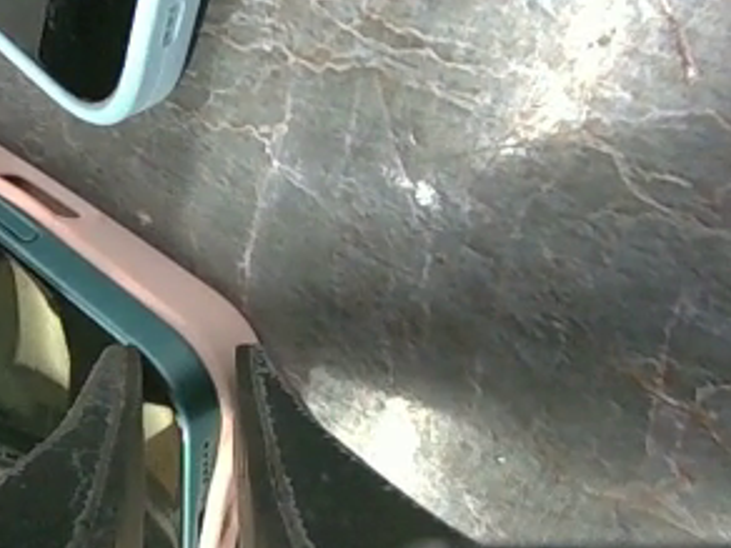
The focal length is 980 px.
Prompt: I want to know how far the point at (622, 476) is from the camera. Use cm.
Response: 12.6

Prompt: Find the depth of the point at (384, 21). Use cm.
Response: 11.9

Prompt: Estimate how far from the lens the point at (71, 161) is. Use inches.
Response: 6.6

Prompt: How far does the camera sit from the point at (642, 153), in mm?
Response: 107

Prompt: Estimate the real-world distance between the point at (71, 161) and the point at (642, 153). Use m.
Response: 0.102

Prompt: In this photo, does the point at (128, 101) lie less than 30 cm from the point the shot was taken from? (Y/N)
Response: Y

